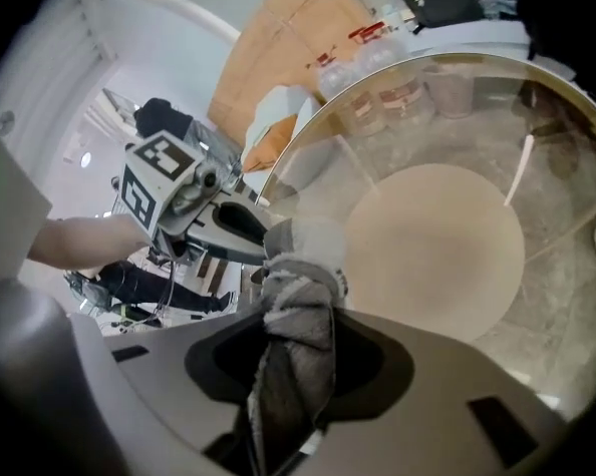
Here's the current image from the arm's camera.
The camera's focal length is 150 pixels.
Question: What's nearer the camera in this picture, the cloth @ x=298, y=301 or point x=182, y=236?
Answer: cloth @ x=298, y=301

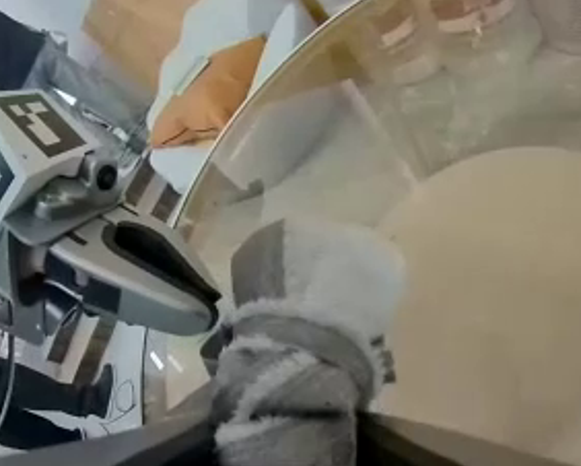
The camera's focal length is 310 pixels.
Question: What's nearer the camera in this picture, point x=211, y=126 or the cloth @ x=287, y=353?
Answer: cloth @ x=287, y=353

